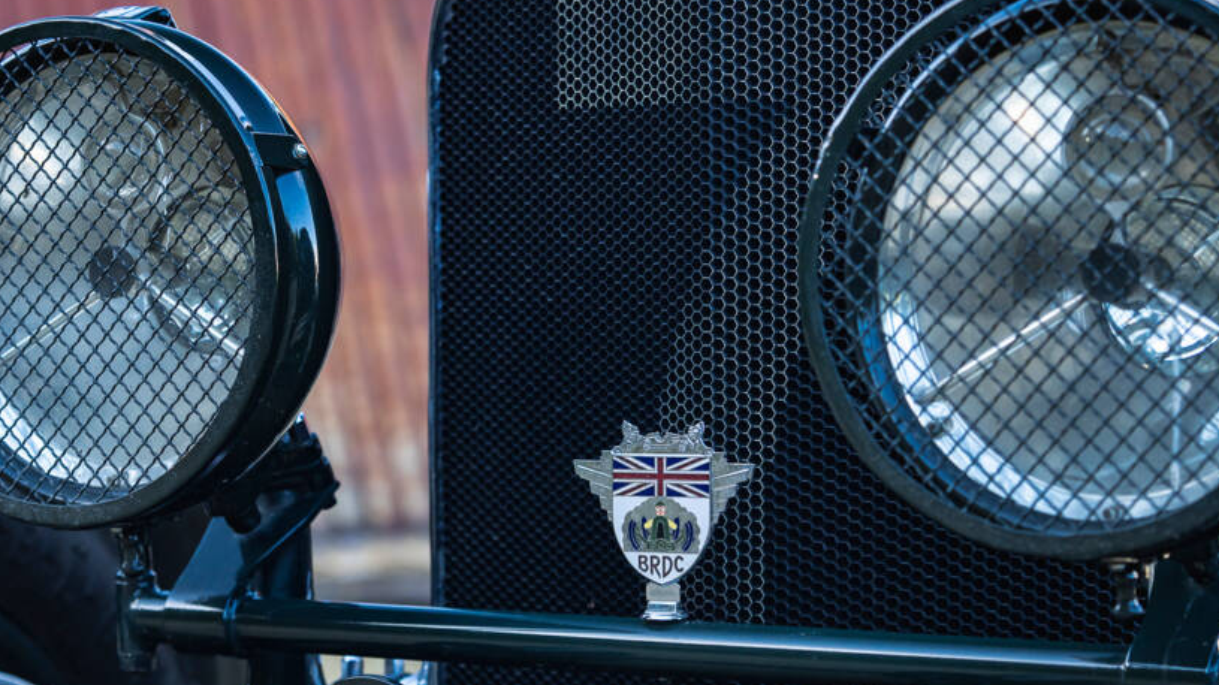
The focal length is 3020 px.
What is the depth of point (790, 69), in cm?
180.2
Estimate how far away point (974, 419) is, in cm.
159.7
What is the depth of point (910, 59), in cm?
157.4
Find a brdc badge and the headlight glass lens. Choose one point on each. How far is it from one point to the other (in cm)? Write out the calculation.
Brdc badge: pixel (663, 503), depth ≈ 182.2 cm
Headlight glass lens: pixel (1070, 266), depth ≈ 156.0 cm
Offset across the image ≈ 24.5 cm
Depth offset = 182.2 - 156.0 = 26.2 cm
Total distance = √(offset across the image² + depth offset²) = √(24.5² + 26.2²) = 35.9 cm
